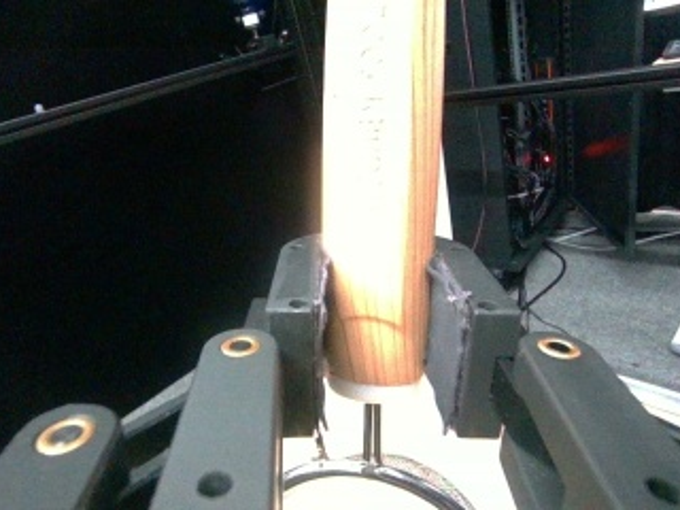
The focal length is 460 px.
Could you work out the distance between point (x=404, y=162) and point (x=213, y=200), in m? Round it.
1.3
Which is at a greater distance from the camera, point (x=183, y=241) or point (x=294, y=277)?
point (x=183, y=241)
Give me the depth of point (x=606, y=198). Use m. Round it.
1.6
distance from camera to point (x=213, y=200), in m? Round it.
1.3
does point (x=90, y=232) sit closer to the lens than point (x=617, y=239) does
Yes.
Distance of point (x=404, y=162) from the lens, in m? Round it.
0.1
